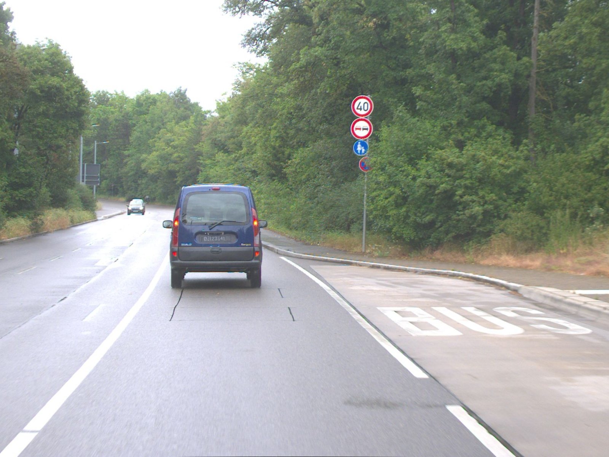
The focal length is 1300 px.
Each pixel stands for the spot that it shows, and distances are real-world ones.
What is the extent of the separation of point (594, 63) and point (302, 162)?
25.6m

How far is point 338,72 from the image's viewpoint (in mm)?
41706

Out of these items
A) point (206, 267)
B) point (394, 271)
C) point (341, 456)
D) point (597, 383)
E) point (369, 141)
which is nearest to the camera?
point (341, 456)

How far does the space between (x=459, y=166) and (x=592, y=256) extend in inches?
211

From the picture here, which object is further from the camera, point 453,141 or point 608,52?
point 453,141

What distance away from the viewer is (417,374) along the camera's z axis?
11851 millimetres

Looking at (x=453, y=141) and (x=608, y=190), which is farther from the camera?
(x=453, y=141)

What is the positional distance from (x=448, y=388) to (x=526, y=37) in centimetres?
3145

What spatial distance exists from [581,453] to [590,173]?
22.8 metres

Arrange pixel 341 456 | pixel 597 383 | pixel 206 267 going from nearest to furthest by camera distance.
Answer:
pixel 341 456 → pixel 597 383 → pixel 206 267

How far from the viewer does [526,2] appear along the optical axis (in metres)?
37.2

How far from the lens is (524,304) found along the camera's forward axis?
1950cm

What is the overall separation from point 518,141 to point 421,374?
23.0m

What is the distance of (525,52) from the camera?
37238mm

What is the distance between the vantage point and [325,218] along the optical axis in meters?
49.1

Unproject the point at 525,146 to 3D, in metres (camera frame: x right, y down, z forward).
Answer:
(6.33, -2.34, 37.45)

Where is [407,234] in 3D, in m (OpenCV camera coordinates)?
(2.71, 0.15, 34.30)

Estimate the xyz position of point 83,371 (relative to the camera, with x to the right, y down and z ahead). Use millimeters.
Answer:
(-1978, 1267, 11639)

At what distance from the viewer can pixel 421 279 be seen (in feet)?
83.0

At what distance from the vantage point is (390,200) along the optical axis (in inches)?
1330

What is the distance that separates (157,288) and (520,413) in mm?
13481

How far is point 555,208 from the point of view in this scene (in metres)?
30.9

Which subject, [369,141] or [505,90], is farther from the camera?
[369,141]
